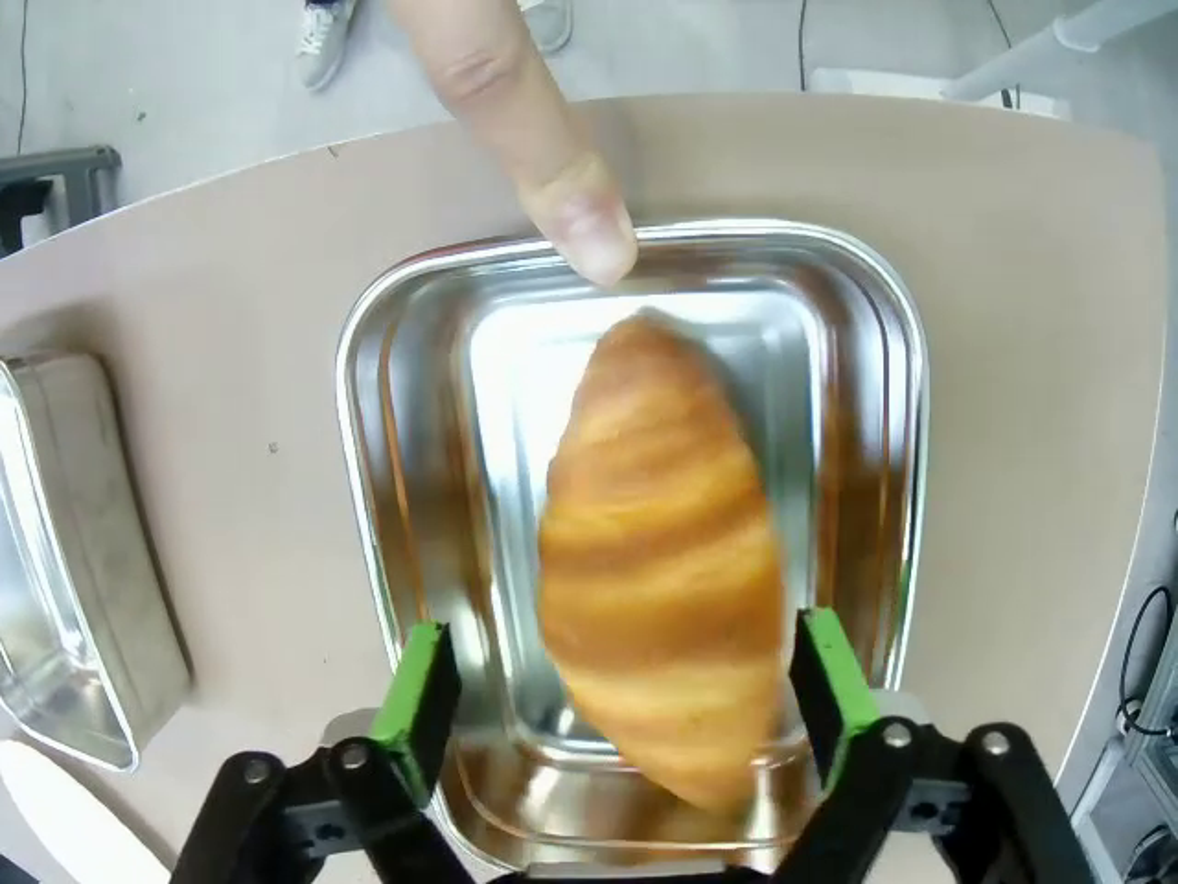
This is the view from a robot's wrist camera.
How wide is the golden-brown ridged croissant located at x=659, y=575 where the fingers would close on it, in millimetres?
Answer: I'd say 58 millimetres.
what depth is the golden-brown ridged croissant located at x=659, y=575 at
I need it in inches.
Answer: Roughly 5.8 inches.
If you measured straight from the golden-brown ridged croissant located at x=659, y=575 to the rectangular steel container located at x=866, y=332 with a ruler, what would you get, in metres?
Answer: It comes to 0.074 metres.
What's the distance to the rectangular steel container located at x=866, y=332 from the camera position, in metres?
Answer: Around 0.145 metres.
